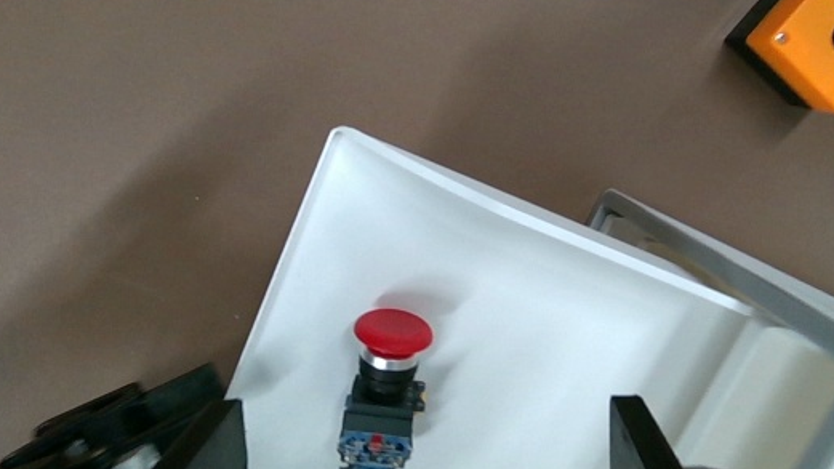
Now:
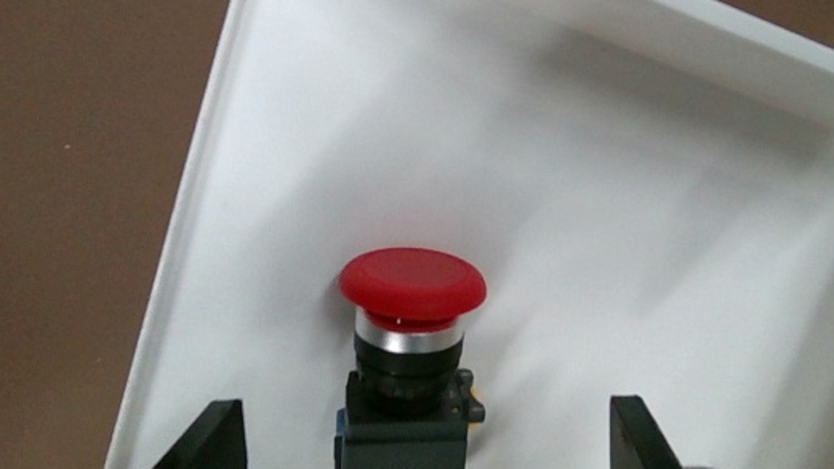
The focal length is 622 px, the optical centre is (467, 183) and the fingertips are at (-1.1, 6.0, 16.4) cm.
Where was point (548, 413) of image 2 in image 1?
[470, 414]
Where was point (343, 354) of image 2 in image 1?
[353, 364]
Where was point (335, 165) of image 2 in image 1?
[362, 266]
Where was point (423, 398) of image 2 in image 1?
[392, 394]
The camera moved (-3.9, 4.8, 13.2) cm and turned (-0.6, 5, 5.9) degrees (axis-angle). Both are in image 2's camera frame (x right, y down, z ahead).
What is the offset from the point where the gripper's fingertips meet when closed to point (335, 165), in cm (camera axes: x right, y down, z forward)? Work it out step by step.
Same point in image 1: (362, 266)
Lens distortion: small
Without the rotation = (362, 266) rotated by (0.6, -5, -5.9) degrees = (314, 274)
Disparity in y = 274 − 165 = 109 px
Pixels from centre = 274 − 183 = 91 px
Depth = (focal length × move down − pixels from centre × move ahead) ÷ disparity = (622 × 4.8 − 91 × 13.2) ÷ 109 = (2985.6 − 1201.2) ÷ 109 = 1784.4 ÷ 109 = 16.4 cm
Right of the camera = (x − centre x) × depth ÷ focal length = (335 − 467) × 16.4 ÷ 622 = -3.5 cm
Down from the camera = (y − centre y) × depth ÷ focal length = (165 − 183) × 16.4 ÷ 622 = -0.5 cm
Offset = (right, down, depth) − fingertips = (-3.5, -0.5, 16.4) − (-1.1, 6.0, 16.4) = (-2.4, -6.5, 0.0) cm
Between the fingers? no
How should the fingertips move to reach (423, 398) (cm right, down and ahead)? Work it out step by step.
Same point in image 1: (392, 394)
Lens distortion: small
Without the rotation = (392, 394) rotated by (0.6, -5, -5.9) degrees = (359, 399)
Disparity in x = 359 − 423 = -64 px
Pixels from centre = 359 − 467 = -108 px
Depth = (focal length × move right − pixels from centre × move ahead) ÷ disparity = (622 × (-3.9) − (-108) × 13.2) ÷ (-64) = (-2425.8 − (-1425.6)) ÷ (-64) = -1000.2 ÷ (-64) = 15.6 cm
Right of the camera = (x − centre x) × depth ÷ focal length = (423 − 467) × 15.6 ÷ 622 = -1.1 cm
Down from the camera = (y − centre y) × depth ÷ focal length = (398 − 183) × 15.6 ÷ 622 = 5.4 cm
Offset = (right, down, depth) − fingertips = (-1.1, 5.4, 15.6) − (-1.1, 6.0, 16.4) = (0.0, -0.6, -0.8) cm
Between the fingers? yes
